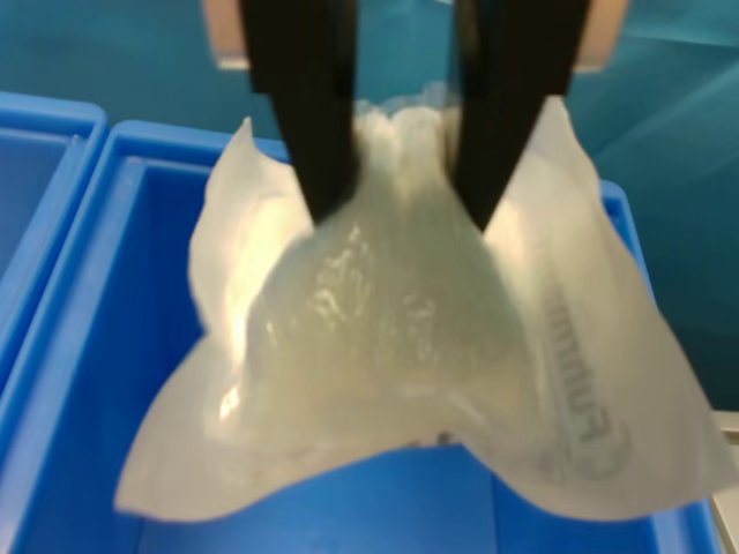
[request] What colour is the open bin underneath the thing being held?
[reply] The bin is blue.
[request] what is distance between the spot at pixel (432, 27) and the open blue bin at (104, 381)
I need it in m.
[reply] 0.275
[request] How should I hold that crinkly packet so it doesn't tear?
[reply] Gently, without squeezing too hard.
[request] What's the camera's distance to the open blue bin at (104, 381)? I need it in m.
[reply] 0.182
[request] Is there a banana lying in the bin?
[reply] No, there is no banana in view.
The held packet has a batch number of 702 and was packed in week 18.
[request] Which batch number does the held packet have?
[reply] Batch number 702
